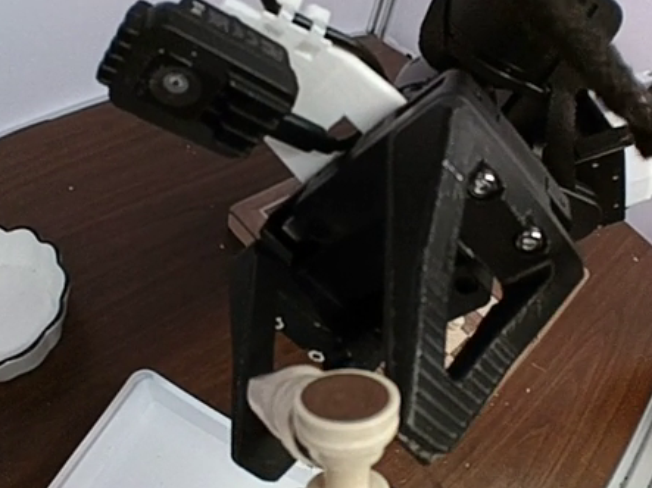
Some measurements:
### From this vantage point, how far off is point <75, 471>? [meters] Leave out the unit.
0.268

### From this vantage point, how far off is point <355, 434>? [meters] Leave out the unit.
0.069

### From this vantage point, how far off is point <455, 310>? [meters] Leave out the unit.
0.161

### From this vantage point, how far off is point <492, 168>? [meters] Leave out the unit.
0.120

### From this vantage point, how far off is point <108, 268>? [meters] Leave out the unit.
0.419

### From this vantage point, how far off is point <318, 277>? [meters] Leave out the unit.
0.174

